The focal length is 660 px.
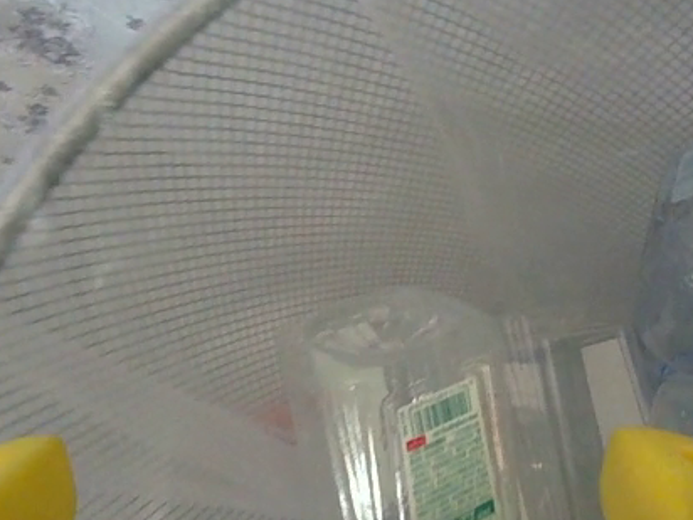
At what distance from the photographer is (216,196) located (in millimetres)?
159

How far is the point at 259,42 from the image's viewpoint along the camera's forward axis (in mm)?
149

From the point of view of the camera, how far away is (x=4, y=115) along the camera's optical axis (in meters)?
0.46

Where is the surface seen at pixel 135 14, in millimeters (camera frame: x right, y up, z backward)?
(-131, 152, -393)

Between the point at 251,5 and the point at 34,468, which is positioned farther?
the point at 251,5

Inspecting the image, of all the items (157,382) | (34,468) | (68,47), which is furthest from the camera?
(68,47)

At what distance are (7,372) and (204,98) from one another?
7.4 cm

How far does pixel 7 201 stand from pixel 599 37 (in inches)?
5.58

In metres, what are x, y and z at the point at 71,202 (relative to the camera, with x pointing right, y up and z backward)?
(-0.061, 0.013, -0.143)

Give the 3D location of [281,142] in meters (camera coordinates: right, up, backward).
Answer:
(-0.016, 0.029, -0.161)

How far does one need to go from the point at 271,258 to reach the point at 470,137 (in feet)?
0.21

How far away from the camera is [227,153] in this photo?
0.16 meters

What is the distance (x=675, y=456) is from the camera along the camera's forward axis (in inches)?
3.23

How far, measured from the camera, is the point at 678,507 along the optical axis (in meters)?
0.08

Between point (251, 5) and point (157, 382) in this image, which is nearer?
point (251, 5)

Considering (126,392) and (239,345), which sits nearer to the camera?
(126,392)

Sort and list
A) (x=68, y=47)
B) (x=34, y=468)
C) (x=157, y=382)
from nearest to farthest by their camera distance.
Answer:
1. (x=34, y=468)
2. (x=157, y=382)
3. (x=68, y=47)

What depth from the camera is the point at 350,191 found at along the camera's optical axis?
175 mm

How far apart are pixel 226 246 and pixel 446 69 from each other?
71mm

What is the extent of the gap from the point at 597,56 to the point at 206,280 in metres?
0.11

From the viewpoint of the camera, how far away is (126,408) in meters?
0.16

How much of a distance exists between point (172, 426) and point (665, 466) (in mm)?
123

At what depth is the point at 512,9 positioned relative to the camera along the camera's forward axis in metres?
0.15
